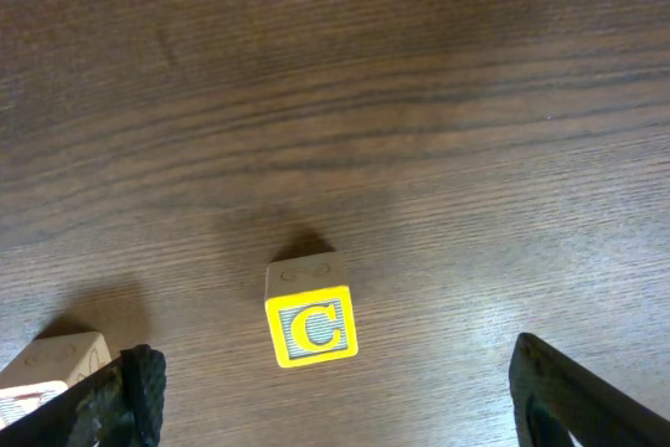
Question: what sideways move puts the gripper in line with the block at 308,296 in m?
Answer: Left: 0.005 metres.

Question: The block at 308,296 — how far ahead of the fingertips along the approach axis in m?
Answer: 0.043 metres.

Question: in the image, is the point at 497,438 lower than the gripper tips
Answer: Yes.

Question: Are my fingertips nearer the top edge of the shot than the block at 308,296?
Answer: No.

